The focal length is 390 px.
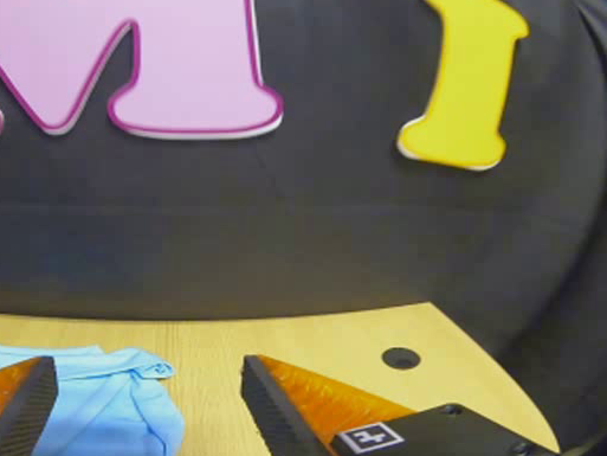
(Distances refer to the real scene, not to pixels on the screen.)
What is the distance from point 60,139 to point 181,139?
0.110m

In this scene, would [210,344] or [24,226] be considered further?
[210,344]

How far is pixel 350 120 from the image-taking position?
14.68 inches

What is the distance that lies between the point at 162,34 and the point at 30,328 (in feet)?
1.453

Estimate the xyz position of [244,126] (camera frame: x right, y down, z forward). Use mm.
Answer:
(-50, -104, 330)

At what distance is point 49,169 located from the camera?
11.04 inches

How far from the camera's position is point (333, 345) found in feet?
1.776

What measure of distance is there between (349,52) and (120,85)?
0.220 meters

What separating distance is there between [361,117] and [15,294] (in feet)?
1.521

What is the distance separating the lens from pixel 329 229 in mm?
447

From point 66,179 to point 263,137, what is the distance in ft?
0.628

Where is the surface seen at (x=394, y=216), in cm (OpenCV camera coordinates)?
(11.9, -1.6, 47.7)

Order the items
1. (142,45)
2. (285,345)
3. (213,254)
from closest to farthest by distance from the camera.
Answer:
(142,45), (213,254), (285,345)

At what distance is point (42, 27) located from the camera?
0.209m

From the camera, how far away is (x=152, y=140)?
0.999ft

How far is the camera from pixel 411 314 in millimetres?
656

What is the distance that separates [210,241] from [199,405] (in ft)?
0.707

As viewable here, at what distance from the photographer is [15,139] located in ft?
0.828

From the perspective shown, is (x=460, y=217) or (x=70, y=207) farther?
(x=460, y=217)

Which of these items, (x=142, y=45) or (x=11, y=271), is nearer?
(x=142, y=45)

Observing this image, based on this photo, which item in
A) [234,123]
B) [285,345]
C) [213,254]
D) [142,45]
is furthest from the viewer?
[285,345]

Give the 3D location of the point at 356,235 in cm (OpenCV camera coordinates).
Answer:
(6.8, 1.0, 47.1)

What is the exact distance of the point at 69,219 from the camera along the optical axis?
1.047ft
